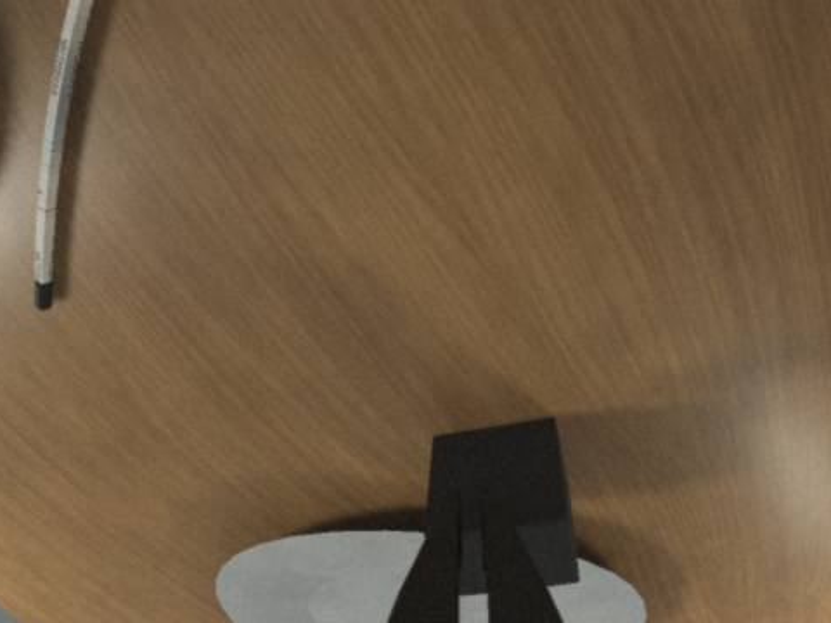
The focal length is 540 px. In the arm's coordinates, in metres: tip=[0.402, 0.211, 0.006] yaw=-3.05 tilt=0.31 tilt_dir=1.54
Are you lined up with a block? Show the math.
Block: pixel (518, 485)
Going straight down, the gripper lands at: (472, 406)
Error right in the picture ≈ 0.015 m
Error up in the picture ≈ -0.007 m
Picture right, in the arm's axes = (cos(yaw), sin(yaw)) = (cos(-3.05), sin(-3.05)) = (-0.996, -0.091)
Picture up, in the arm's axes = (-sin(yaw), cos(yaw)) = (0.091, -0.996)
Move = error right × picture right + error up × picture up = 0.015 × (-0.996, -0.091) + (-0.007) × (0.091, -0.996) = (-0.016, 0.006) m
Target = tip + move = (0.402, 0.211) + (-0.016, 0.006) = (0.386, 0.217) m
Distance to move = √((-0.016)² + 0.006²) = 0.017 m
Lined up (within 0.02 m)? 0.017 < 0.02, so yes
